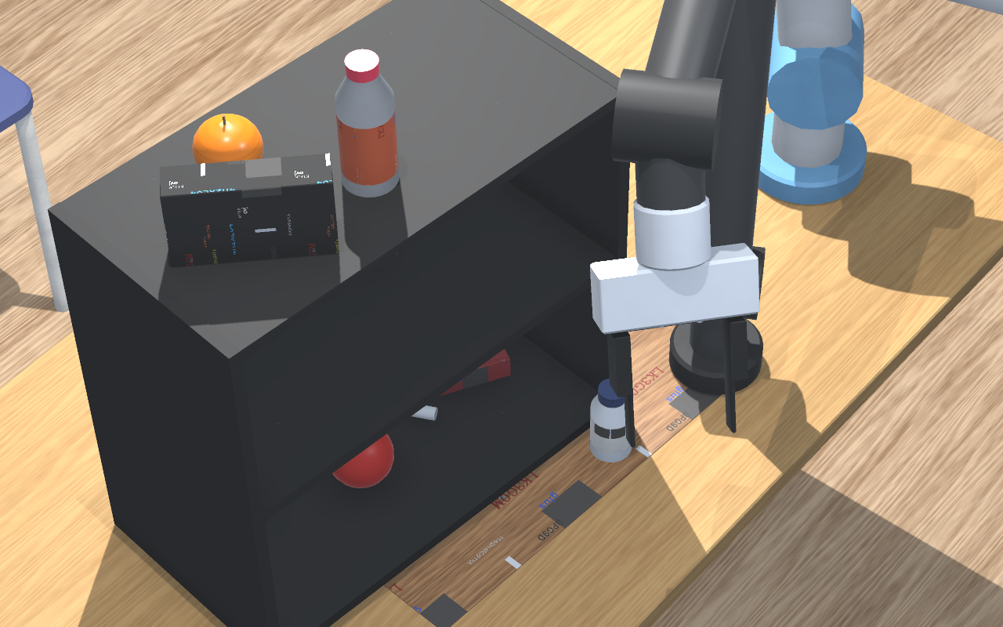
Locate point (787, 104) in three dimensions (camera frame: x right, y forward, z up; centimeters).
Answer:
(32.3, 269.4, 23.6)

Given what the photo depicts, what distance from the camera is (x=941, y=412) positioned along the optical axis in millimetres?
3738

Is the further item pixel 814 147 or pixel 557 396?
pixel 814 147

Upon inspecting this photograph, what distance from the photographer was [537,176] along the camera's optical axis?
2435mm

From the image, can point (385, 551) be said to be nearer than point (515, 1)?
Yes

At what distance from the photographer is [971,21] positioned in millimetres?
4390

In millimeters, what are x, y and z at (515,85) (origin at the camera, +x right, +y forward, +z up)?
(13, 2253, 216)

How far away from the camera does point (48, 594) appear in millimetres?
2417

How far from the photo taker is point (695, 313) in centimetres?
204.8

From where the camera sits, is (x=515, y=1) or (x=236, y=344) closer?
(x=236, y=344)

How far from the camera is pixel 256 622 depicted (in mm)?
2314

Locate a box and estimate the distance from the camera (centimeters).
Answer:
[249,210], 205.2 centimeters

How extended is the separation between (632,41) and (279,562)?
916 millimetres

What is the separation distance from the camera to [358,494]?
97.74 inches

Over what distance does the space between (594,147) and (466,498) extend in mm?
405

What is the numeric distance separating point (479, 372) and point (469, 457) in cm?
10.5

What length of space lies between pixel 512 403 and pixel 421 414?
100 millimetres

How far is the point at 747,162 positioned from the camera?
239.2 centimetres
